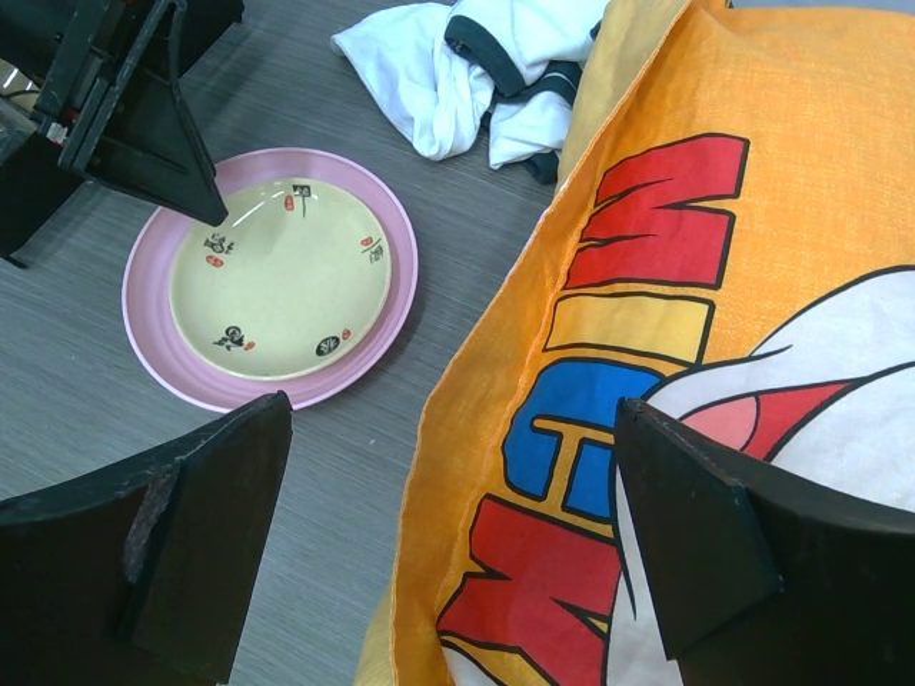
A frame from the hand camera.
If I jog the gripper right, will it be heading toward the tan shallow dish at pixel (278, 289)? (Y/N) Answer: N.
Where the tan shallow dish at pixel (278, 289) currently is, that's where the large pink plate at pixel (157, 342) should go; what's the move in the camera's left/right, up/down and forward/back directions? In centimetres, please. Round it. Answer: Right by 7 cm / up by 4 cm / forward by 3 cm.
